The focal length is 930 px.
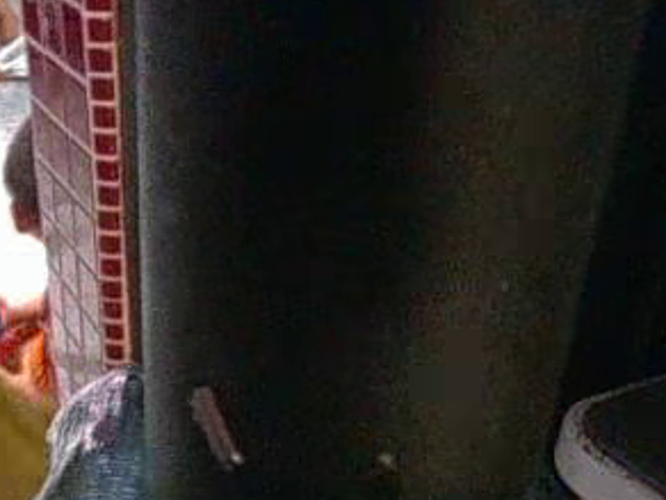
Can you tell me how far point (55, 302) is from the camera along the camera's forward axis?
0.870 meters

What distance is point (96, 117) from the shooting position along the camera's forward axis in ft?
2.098

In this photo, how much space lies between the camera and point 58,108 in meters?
0.719

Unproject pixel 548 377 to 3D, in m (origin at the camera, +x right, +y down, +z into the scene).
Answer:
(0.013, 0.008, 0.060)

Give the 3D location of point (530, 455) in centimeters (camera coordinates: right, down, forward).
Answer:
(1.2, 1.3, 5.9)

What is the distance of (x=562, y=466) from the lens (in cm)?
79.3

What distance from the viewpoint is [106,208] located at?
0.678m

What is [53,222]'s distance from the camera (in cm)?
81.6

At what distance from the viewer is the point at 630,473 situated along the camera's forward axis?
2.433 ft

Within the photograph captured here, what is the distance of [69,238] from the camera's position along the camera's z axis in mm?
777

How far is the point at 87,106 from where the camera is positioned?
25.29 inches
